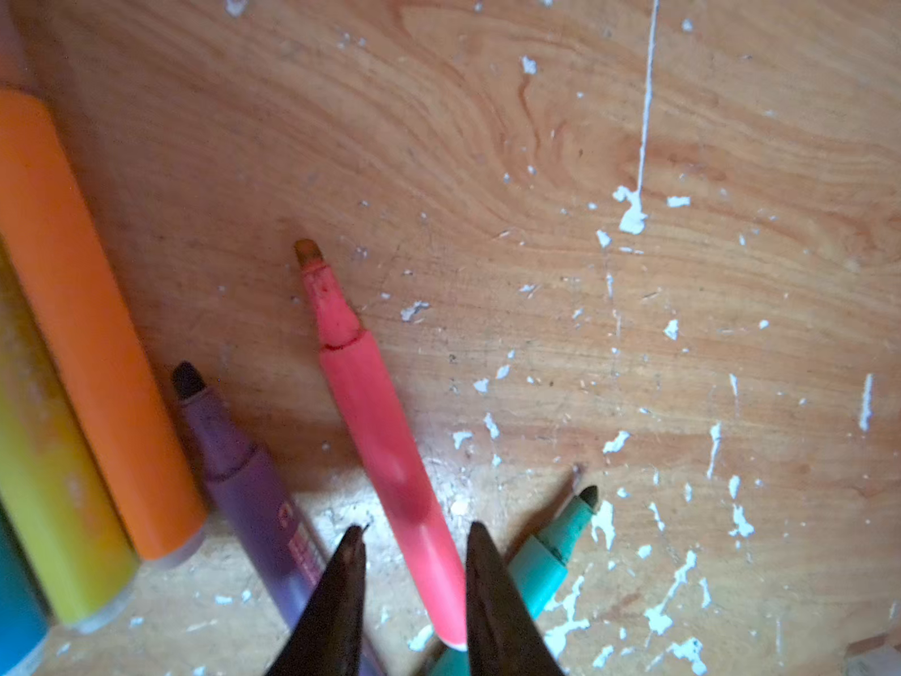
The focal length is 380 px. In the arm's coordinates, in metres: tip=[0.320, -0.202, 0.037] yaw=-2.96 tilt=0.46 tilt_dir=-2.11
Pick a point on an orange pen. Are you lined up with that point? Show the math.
Orange pen: at (72, 317)
Where the gripper would land: (390, 517)
Gap right in the picture ~ -0.067 m
Gap up in the picture ~ 0.055 m
Picture right, in the arm's axes = (cos(yaw), sin(yaw)) = (cos(-2.96), sin(-2.96)) = (-0.984, -0.181)
Picture up, in the arm's axes = (-sin(yaw), cos(yaw)) = (0.181, -0.984)
Move = gap right * picture right + gap up * picture up = -0.067 * (-0.984, -0.181) + 0.055 * (0.181, -0.984) = (0.076, -0.042) m
Goal = tip + move = (0.320, -0.202) + (0.076, -0.042) = (0.396, -0.244) m
Distance to move = sqrt(0.076**2 + (-0.042)**2) = 0.087 m
Lined up (within 0.02 m)? 0.087 >= 0.02, so no
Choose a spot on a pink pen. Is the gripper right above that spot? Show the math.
Pink pen: at (373, 412)
Where the gripper would land: (390, 517)
Gap right in the picture ~ -0.005 m
Gap up in the picture ~ 0.029 m
Picture right, in the arm's axes = (cos(yaw), sin(yaw)) = (cos(-2.96), sin(-2.96)) = (-0.984, -0.181)
Picture up, in the arm's axes = (-sin(yaw), cos(yaw)) = (0.181, -0.984)
Move = gap right * picture right + gap up * picture up = -0.005 * (-0.984, -0.181) + 0.029 * (0.181, -0.984) = (0.010, -0.028) m
Goal = tip + move = (0.320, -0.202) + (0.010, -0.028) = (0.330, -0.230) m
Distance to move = sqrt(0.010**2 + (-0.028)**2) = 0.030 m
Lined up (within 0.02 m)? 0.030 >= 0.02, so no
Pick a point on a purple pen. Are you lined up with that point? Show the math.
Purple pen: at (243, 472)
Where the gripper would land: (390, 517)
Gap right in the picture ~ -0.036 m
Gap up in the picture ~ 0.019 m
Picture right, in the arm's axes = (cos(yaw), sin(yaw)) = (cos(-2.96), sin(-2.96)) = (-0.984, -0.181)
Picture up, in the arm's axes = (-sin(yaw), cos(yaw)) = (0.181, -0.984)
Move = gap right * picture right + gap up * picture up = -0.036 * (-0.984, -0.181) + 0.019 * (0.181, -0.984) = (0.039, -0.012) m
Goal = tip + move = (0.320, -0.202) + (0.039, -0.012) = (0.359, -0.214) m
Distance to move = sqrt(0.039**2 + (-0.012)**2) = 0.041 m
Lined up (within 0.02 m)? 0.041 >= 0.02, so no
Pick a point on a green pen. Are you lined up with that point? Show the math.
Green pen: at (556, 548)
Where the gripper would land: (390, 517)
Gap right in the picture ~ 0.057 m
Gap up in the picture ~ -0.022 m
Picture right, in the arm's axes = (cos(yaw), sin(yaw)) = (cos(-2.96), sin(-2.96)) = (-0.984, -0.181)
Picture up, in the arm's axes = (-sin(yaw), cos(yaw)) = (0.181, -0.984)
Move = gap right * picture right + gap up * picture up = 0.057 * (-0.984, -0.181) + (-0.022) * (0.181, -0.984) = (-0.060, 0.011) m
Goal = tip + move = (0.320, -0.202) + (-0.060, 0.011) = (0.260, -0.191) m
Distance to move = sqrt((-0.060)**2 + 0.011**2) = 0.061 m
Lined up (within 0.02 m)? 0.061 >= 0.02, so no
